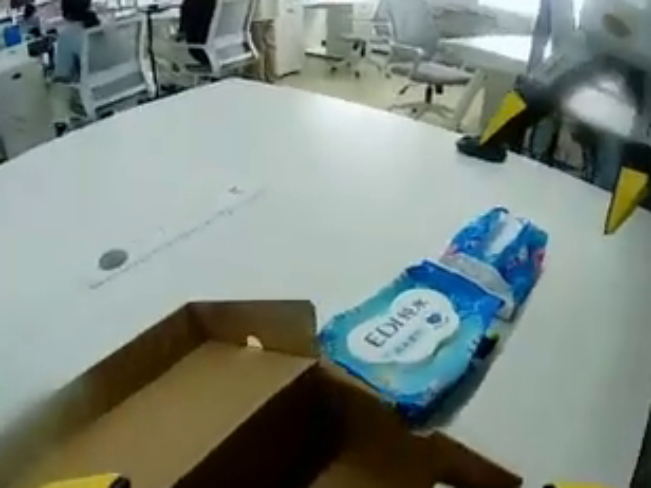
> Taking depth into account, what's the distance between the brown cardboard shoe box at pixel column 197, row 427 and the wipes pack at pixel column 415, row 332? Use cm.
19.9 centimetres.
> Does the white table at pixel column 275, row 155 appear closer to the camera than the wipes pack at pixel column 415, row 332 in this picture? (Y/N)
N.
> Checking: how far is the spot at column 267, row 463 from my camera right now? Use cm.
26.8 centimetres.
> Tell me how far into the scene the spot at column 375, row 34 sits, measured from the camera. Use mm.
3992 millimetres.
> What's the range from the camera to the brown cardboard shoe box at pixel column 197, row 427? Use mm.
254 millimetres.
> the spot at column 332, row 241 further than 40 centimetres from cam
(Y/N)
Y.
